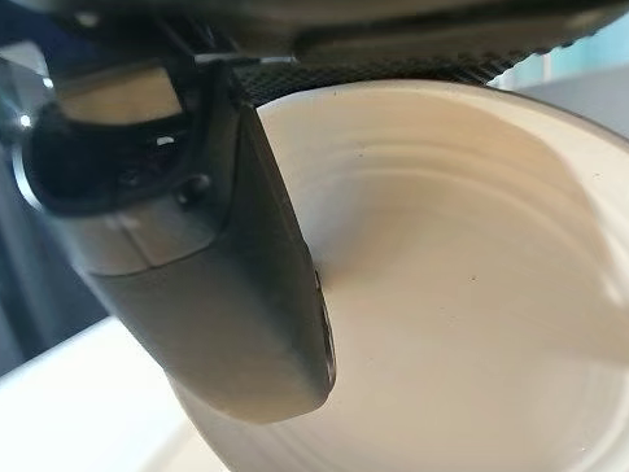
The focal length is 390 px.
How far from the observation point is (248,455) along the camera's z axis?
177 millimetres

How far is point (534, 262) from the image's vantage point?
0.116 m

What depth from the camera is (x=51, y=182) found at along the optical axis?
2.18 inches

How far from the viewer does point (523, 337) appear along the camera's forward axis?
129 mm

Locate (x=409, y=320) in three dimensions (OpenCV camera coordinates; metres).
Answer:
(0.036, 0.032, 0.146)

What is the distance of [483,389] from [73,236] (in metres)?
0.141

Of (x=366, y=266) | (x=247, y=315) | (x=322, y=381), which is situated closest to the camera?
(x=247, y=315)

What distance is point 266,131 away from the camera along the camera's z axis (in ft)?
0.394

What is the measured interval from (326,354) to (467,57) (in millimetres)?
74

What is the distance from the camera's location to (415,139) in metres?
0.108

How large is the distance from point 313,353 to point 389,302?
61mm

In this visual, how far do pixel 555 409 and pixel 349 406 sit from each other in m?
0.080

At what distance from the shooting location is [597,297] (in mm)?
111

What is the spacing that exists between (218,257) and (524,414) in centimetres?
13.2

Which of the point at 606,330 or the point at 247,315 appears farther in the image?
the point at 606,330

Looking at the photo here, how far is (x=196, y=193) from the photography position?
56mm

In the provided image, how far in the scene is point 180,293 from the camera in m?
0.066

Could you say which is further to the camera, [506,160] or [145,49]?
[506,160]

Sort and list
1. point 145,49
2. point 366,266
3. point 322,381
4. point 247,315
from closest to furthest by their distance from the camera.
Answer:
1. point 145,49
2. point 247,315
3. point 322,381
4. point 366,266

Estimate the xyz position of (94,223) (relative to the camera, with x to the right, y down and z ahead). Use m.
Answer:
(-0.030, -0.002, 0.055)

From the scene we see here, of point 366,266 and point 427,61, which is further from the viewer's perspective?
point 366,266

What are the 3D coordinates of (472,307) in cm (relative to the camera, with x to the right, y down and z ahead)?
(5.5, 2.5, 13.3)

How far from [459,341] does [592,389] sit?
0.043 meters
